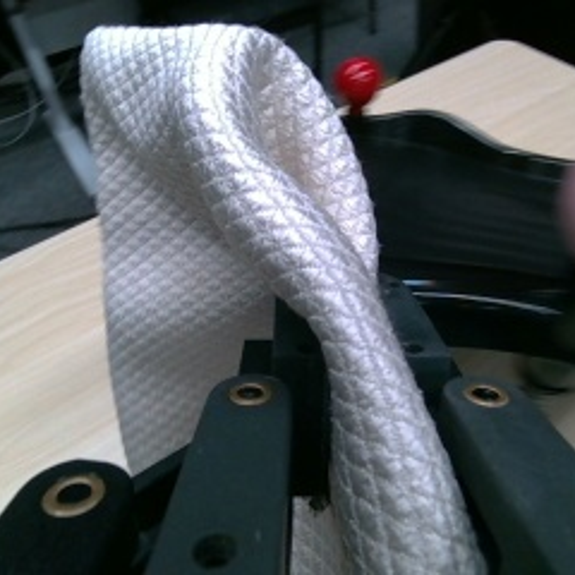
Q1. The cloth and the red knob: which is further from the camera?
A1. red knob

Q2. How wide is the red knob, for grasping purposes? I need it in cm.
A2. 2.9

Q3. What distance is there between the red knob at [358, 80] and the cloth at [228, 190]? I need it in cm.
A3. 27.7

